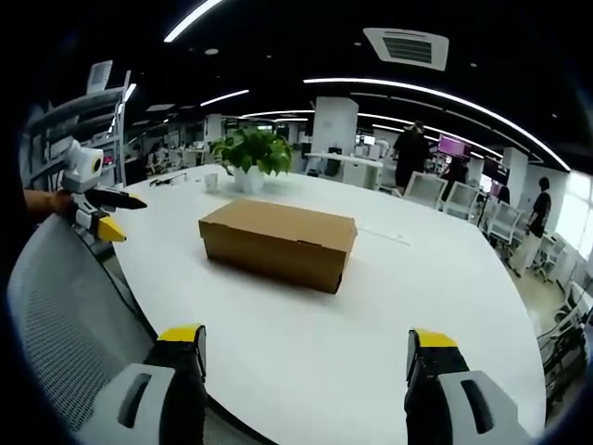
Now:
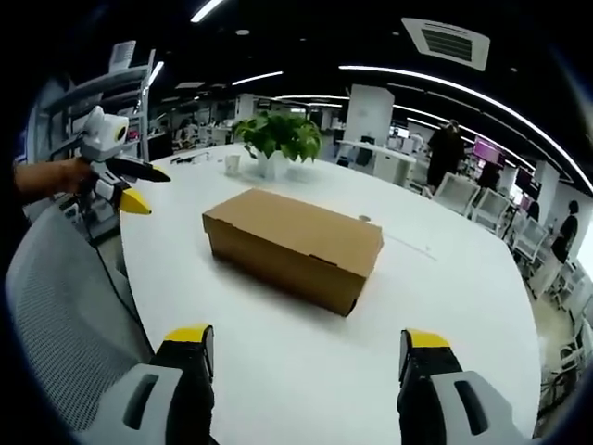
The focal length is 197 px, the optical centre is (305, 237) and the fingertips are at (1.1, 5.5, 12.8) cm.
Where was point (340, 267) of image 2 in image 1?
[324, 246]
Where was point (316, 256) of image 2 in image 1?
[303, 240]
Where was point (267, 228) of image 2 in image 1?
[258, 225]
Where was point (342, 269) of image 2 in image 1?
[326, 248]
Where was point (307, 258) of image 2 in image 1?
[295, 243]
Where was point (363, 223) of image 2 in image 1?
[338, 217]
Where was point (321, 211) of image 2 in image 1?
[301, 211]
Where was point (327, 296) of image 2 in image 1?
[314, 277]
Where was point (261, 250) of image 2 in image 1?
[253, 246]
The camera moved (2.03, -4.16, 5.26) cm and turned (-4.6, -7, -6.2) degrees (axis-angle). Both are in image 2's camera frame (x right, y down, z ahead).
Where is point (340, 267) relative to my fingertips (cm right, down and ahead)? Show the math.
Same point in image 1: (324, 246)
Lens distortion: small
With the camera's turn undone = (324, 246) rotated by (4.6, 7, 6.2) degrees = (348, 234)
Parallax in y = 234 − 267 = -33 px
Pixels from centre = 234 − 237 = -3 px
Depth = (focal length × move down − pixels from centre × move ahead) ÷ parallax = (197 × (-4.16) − (-3) × 5.26) ÷ (-33) = (-819.52 − (-15.78)) ÷ (-33) = -803.74 ÷ (-33) = 24.4 cm
Right of the camera ≈ 4.5 cm
Down from the camera ≈ 3.7 cm
Offset = (right, down, depth) − fingertips = (4.5, 3.7, 24.4) − (1.1, 5.5, 12.8) = (3.4, -1.8, 11.6) cm
Between the fingers? no
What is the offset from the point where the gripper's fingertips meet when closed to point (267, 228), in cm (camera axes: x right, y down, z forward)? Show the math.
Same point in image 1: (258, 225)
Lens distortion: small
With the camera's turn undone = (258, 225) rotated by (4.6, 7, 6.2) degrees = (285, 206)
Parallax in y = 206 − 228 = -22 px
Pixels from centre = 206 − 237 = -31 px
Depth = (focal length × move down − pixels from centre × move ahead) ÷ parallax = (197 × (-4.16) − (-31) × 5.26) ÷ (-22) = (-819.52 − (-163.06)) ÷ (-22) = -656.46 ÷ (-22) = 29.8 cm
Right of the camera = (x − centre x) × depth ÷ focal length = (267 − 305) × 29.8 ÷ 197 = -5.7 cm
Down from the camera = (y − centre y) × depth ÷ focal length = (228 − 237) × 29.8 ÷ 197 = -1.4 cm
Offset = (right, down, depth) − fingertips = (-5.7, -1.4, 29.8) − (1.1, 5.5, 12.8) = (-6.8, -6.9, 17.0) cm
Between the fingers? no
